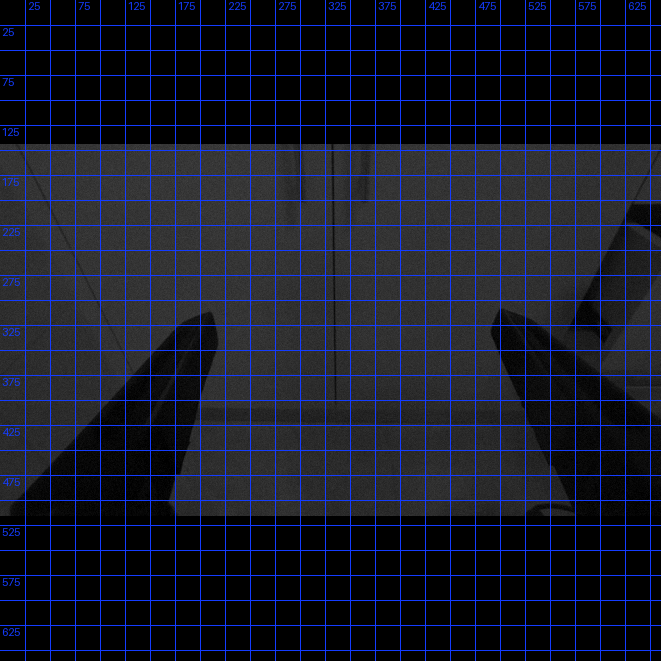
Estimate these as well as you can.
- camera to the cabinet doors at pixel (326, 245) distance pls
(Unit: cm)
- Around 48.5 centimetres
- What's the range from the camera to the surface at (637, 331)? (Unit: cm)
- Around 45.6 centimetres
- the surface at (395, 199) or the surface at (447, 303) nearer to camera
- The surface at (395, 199)
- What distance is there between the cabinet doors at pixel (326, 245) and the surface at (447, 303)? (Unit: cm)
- Around 19.4 centimetres
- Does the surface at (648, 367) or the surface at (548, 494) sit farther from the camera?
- The surface at (548, 494)
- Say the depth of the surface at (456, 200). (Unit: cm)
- Around 44.2 centimetres
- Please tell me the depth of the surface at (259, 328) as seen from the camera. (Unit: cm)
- Around 57.5 centimetres
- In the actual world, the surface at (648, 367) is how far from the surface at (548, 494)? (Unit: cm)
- Around 30.0 centimetres
